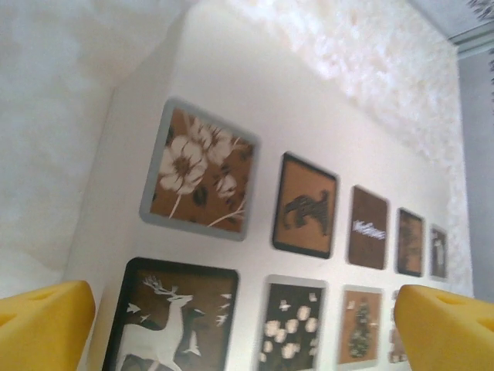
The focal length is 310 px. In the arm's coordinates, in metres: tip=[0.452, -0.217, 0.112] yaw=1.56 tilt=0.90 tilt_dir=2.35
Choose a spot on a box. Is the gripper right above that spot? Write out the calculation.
Box: pixel (231, 100)
Going straight down, the gripper lands at: (227, 294)
Offset right in the image ≈ -0.001 m
Offset up in the image ≈ 0.066 m
Image right, in the arm's axes = (cos(yaw), sin(yaw)) = (cos(1.56), sin(1.56)) = (0.011, 1.000)
Image up, in the arm's axes = (-sin(yaw), cos(yaw)) = (-1.000, 0.011)
Move = offset right × image right + offset up × image up = -0.001 × (0.011, 1.000) + 0.066 × (-1.000, 0.011) = (-0.066, 0.000) m
Goal = tip + move = (0.452, -0.217) + (-0.066, 0.000) = (0.386, -0.217) m
Distance to move = √((-0.066)² + 0.000²) = 0.066 m
Lined up (within 0.02 m)? 0.066 ≥ 0.02, so no
